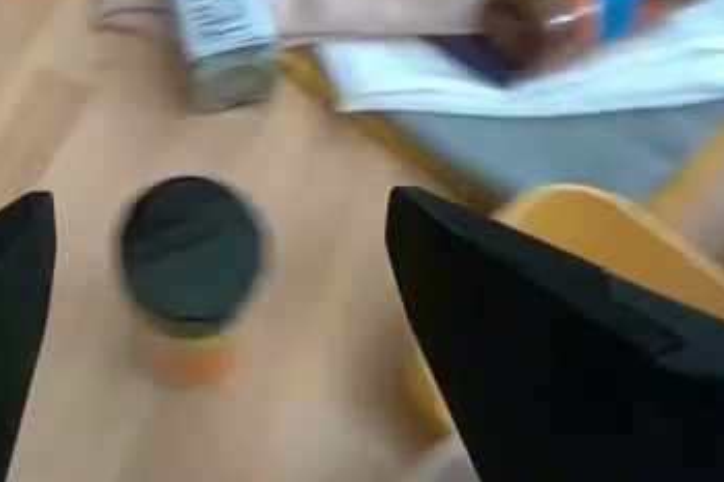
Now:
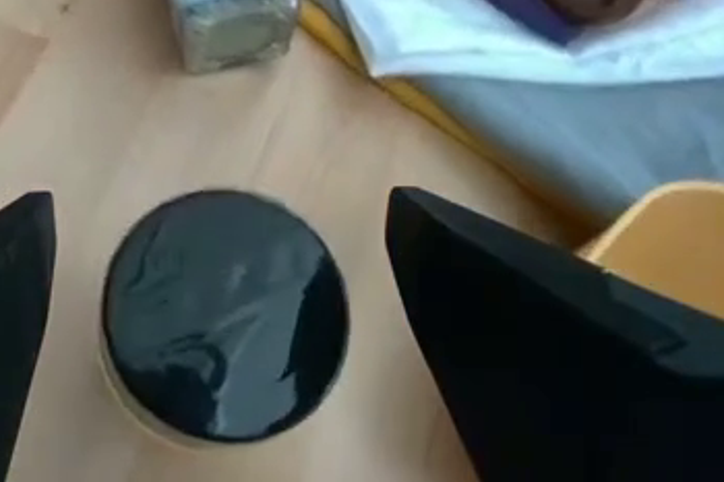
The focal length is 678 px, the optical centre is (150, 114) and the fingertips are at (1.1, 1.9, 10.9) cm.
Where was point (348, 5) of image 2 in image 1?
[324, 57]
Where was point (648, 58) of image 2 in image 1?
[571, 95]
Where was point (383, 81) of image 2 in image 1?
[350, 116]
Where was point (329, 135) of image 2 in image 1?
[310, 160]
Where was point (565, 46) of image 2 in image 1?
[504, 85]
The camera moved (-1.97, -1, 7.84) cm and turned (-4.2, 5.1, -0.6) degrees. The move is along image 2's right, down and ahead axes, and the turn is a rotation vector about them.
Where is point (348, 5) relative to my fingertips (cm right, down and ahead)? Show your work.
Same point in image 1: (324, 57)
Lens distortion: small
Corrected for the turn = (324, 57) rotated by (4.2, -5.1, 0.6) degrees = (263, 10)
Disparity in x = 263 - 348 = -85 px
Pixels from centre = 263 - 150 = 113 px
Depth = (focal length * move right - pixels from centre * move ahead) / disparity = (678 * (-1.97) - 113 * 7.84) / (-85) = (-1335.66 - 885.92) / (-85) = -2221.58 / (-85) = 26.1 cm
Right of the camera = (x - centre x) * depth / focal length = (348 - 150) * 26.1 / 678 = 7.6 cm
Down from the camera = (y - centre y) * depth / focal length = (5 - 114) * 26.1 / 678 = -4.2 cm
Offset = (right, down, depth) - fingertips = (7.6, -4.2, 26.1) - (1.1, 1.9, 10.9) = (6.5, -6.1, 15.2) cm
If I closed now, would that point be between the fingertips? no
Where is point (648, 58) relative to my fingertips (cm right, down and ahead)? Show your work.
Same point in image 1: (571, 95)
Lens distortion: small
Corrected for the turn = (571, 95) rotated by (4.2, -5.1, 0.6) degrees = (494, 51)
Disparity in x = 494 - 648 = -154 px
Pixels from centre = 494 - 150 = 344 px
Depth = (focal length * move right - pixels from centre * move ahead) / disparity = (678 * (-1.97) - 344 * 7.84) / (-154) = (-1335.66 - 2696.96) / (-154) = -4032.62 / (-154) = 26.2 cm
Right of the camera ~ 19.5 cm
Down from the camera ~ -2.2 cm
Offset = (right, down, depth) - fingertips = (19.5, -2.2, 26.2) - (1.1, 1.9, 10.9) = (18.4, -4.1, 15.3) cm
If I closed now, would that point be between the fingertips? no
